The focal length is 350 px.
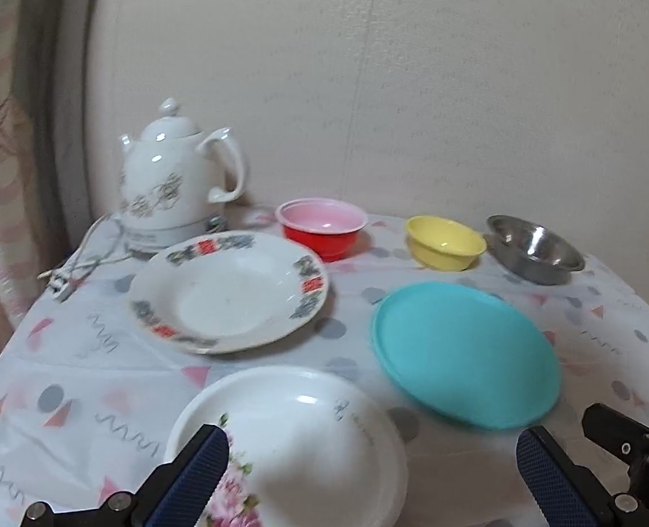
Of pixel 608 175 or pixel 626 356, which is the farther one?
pixel 608 175

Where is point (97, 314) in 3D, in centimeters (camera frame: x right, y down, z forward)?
(-24.9, 4.2, 31.7)

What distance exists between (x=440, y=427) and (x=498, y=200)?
51.1 centimetres

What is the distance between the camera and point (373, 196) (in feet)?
1.95

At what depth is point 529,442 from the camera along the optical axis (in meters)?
0.08

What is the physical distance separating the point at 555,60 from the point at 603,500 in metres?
0.69

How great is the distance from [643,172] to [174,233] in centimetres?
98.4

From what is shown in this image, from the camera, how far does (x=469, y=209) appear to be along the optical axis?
0.61 metres

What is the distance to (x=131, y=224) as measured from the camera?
0.40m

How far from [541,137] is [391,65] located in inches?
12.42

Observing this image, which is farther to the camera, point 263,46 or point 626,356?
point 263,46

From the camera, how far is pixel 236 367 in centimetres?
27.7

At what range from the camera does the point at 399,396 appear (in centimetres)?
26.3

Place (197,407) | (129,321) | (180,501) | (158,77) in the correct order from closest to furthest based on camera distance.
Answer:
(180,501) → (197,407) → (129,321) → (158,77)

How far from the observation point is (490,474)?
7.75 inches

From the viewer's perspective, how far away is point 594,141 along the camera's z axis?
0.53 meters

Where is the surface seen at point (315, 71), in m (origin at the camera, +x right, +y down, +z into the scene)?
(-0.023, -0.299, 0.478)

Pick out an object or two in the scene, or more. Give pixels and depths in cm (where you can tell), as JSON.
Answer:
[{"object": "patterned cloth", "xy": [93, 383], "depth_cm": 24.2}, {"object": "white ceramic kettle", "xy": [172, 180], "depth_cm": 37.9}, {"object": "yellow bowl", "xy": [445, 242]}, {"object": "steel bowl", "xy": [536, 256]}, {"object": "teal plate", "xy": [465, 352], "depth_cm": 31.1}, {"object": "red bowl", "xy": [324, 228]}]
